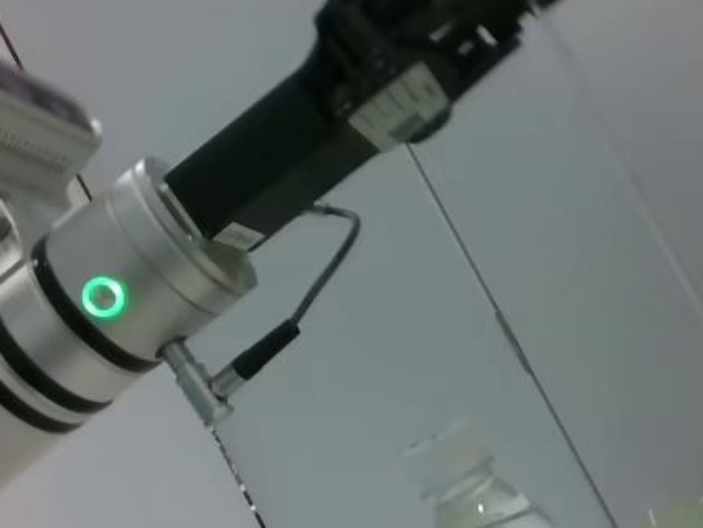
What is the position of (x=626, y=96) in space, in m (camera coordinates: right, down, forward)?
(0.158, -0.097, 0.568)

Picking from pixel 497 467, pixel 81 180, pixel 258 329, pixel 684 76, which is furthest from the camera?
pixel 81 180

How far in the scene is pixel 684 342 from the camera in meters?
0.587

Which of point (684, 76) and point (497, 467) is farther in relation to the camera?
point (497, 467)

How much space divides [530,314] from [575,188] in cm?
9.8

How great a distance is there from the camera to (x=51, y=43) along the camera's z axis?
38.12 inches

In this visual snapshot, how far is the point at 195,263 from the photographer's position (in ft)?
1.104

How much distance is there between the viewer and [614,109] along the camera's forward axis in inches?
22.67

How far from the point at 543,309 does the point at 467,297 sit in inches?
2.50

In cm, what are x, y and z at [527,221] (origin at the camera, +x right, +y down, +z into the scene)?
(11.4, -2.8, 64.3)

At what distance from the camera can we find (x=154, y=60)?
867 millimetres

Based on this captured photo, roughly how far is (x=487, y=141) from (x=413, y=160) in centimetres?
6.8

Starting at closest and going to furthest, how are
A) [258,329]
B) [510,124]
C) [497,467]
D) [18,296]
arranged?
1. [18,296]
2. [510,124]
3. [497,467]
4. [258,329]

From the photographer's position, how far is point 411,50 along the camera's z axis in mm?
332

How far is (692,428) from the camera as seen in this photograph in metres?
0.600

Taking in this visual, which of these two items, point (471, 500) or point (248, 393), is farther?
point (248, 393)

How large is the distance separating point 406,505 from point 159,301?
1.705 ft

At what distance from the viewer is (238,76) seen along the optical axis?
79.7 centimetres

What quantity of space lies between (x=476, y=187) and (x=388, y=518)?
31.7 centimetres

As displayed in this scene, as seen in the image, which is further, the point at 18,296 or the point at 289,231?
the point at 289,231

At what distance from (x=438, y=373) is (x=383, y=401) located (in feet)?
0.234

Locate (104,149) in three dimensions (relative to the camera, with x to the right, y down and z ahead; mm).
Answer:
(-228, -106, 960)

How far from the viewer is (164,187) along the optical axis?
0.341 m
